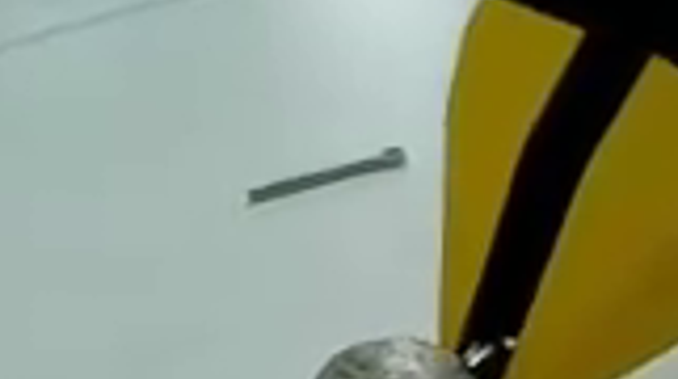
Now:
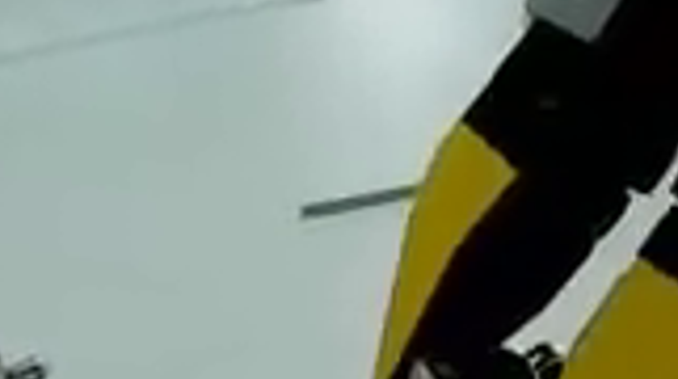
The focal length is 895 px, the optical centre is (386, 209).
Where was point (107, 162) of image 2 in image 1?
[44, 161]
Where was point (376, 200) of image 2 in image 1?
[336, 175]
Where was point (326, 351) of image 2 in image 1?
[275, 353]
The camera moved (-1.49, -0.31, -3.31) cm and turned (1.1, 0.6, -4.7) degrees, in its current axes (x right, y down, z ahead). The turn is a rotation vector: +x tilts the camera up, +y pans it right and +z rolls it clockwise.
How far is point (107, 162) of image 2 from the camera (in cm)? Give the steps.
Match in image 1: (44, 161)
Lens distortion: too large to triangulate
Estimated depth ≈ 32.9 cm
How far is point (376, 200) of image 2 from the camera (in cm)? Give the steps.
Match in image 1: (336, 175)
Lens distortion: small
Without the rotation = (336, 175) rotated by (-1.1, -0.6, 4.7) degrees = (329, 188)
Disparity in x = 329 − 376 = -47 px
Pixels from centre = 329 − 386 = -57 px
Depth = (focal length × move right − pixels from centre × move ahead) ÷ disparity = (895 × (-1.49) − (-57) × (-3.31)) ÷ (-47) = (-1333.55 − 188.67) ÷ (-47) = -1522.22 ÷ (-47) = 32.4 cm
